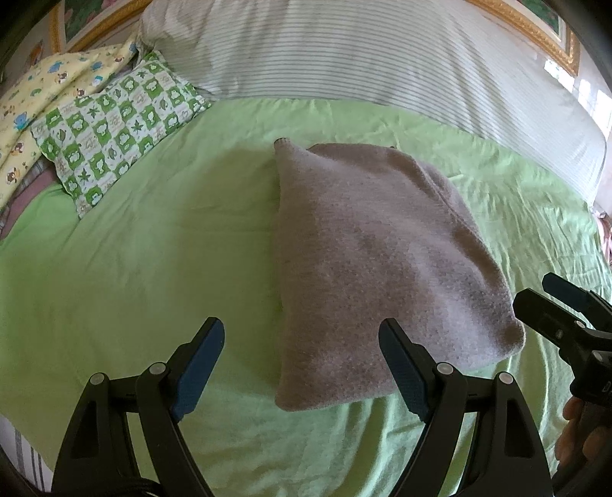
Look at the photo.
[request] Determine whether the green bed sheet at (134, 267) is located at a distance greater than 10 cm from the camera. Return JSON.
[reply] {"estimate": true}
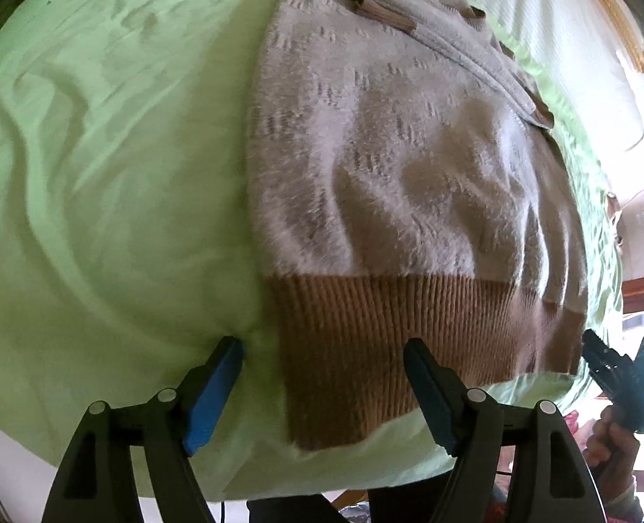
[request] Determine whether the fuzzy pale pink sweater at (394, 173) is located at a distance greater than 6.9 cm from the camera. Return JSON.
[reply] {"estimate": true}
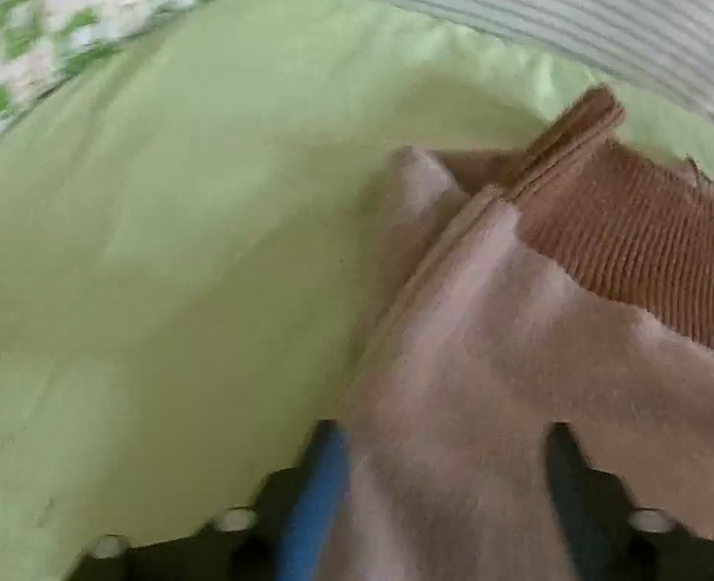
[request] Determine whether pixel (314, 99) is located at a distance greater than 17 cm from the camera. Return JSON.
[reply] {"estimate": true}
